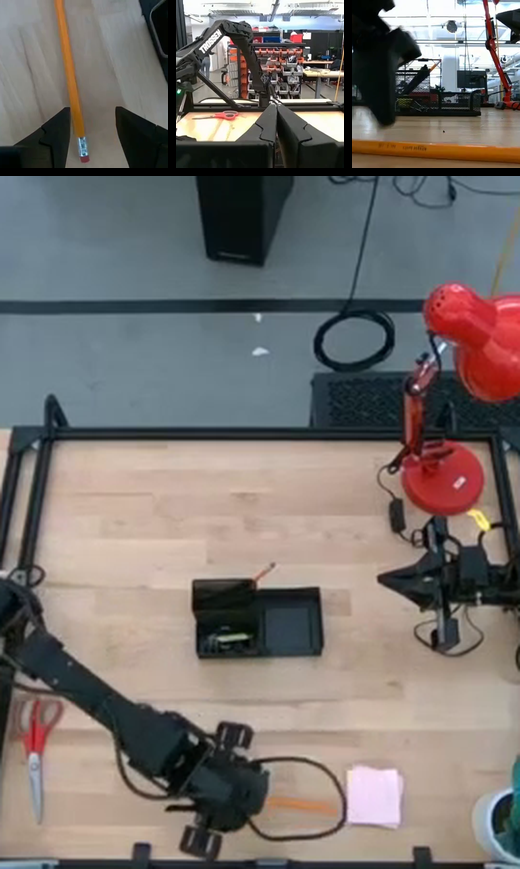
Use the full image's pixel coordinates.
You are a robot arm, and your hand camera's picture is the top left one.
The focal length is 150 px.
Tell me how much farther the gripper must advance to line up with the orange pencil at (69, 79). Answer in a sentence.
Looking down the gripper's axis, the fingertips are behind the orange pencil at (69, 79) by 0.7 inches.
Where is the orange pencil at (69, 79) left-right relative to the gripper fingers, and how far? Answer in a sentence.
The lateral shift required before the jaws line up with the orange pencil at (69, 79) is 0.7 inches to the left.
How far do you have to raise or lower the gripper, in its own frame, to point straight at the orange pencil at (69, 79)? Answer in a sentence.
The gripper's vertical error to the orange pencil at (69, 79), expressed in its own frame, is 0.7 inches up.
